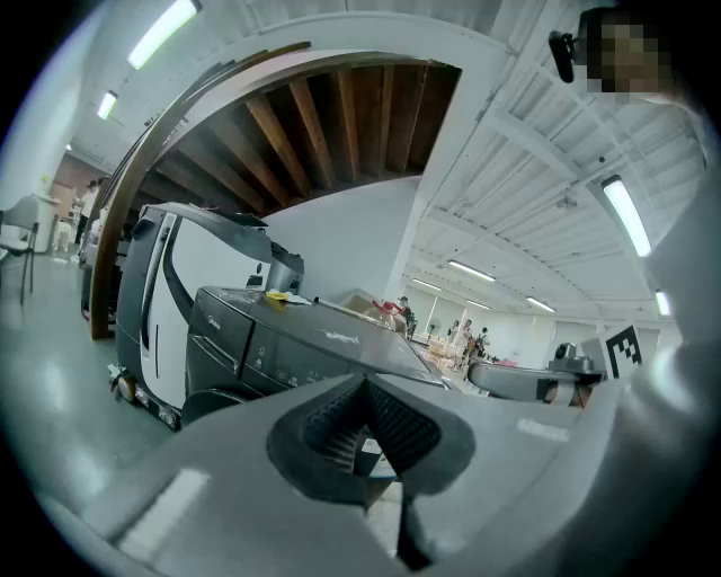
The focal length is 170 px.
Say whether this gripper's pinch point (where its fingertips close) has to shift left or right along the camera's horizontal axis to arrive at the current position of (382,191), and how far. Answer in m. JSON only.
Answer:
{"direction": "right", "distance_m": 0.205}

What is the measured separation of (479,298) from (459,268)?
0.992 meters

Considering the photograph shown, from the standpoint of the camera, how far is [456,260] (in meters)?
3.462

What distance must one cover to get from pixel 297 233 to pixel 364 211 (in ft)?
2.313

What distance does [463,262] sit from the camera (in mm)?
3425

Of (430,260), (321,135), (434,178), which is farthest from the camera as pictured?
(430,260)

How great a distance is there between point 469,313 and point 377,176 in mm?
4013

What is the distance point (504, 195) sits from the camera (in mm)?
1447

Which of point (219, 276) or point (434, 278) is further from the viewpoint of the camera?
point (434, 278)

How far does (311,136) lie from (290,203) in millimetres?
819

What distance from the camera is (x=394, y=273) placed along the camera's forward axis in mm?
1821

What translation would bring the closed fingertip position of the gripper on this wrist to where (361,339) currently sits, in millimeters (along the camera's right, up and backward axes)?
(-10, -73, -309)

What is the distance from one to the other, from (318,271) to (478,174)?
1.927 metres

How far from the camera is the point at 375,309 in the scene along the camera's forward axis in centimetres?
100.0

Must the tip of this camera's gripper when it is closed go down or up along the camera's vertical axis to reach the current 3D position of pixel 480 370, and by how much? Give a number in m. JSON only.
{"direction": "down", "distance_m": 0.029}

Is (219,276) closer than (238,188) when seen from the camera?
Yes

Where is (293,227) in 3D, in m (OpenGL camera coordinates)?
(-0.699, 0.645, -1.614)

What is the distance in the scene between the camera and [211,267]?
18.94 inches

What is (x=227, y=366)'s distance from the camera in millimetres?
275

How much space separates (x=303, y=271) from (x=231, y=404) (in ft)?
4.375

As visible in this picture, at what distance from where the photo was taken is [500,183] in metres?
1.300

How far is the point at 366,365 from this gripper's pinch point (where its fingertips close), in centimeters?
17.8

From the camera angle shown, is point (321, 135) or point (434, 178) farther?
point (434, 178)

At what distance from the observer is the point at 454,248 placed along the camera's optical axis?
301.4 centimetres

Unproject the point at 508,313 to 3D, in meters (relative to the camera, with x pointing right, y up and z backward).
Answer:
(4.119, -0.672, -3.884)

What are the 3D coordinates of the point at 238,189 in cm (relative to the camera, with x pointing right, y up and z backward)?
(-108.8, 88.4, -117.7)

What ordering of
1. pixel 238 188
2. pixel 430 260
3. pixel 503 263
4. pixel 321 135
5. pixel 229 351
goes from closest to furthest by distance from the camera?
1. pixel 229 351
2. pixel 321 135
3. pixel 238 188
4. pixel 503 263
5. pixel 430 260
